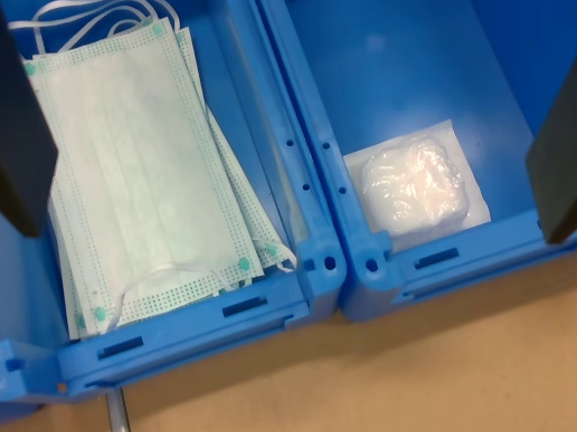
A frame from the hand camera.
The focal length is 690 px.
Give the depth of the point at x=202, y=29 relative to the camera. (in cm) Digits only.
42.6

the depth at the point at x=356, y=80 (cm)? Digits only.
41.8

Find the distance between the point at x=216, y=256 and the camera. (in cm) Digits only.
36.5

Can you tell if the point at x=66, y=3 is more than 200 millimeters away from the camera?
yes

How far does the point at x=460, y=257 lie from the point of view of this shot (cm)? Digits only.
32.2

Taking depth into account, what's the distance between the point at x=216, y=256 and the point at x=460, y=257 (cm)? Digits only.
12.5

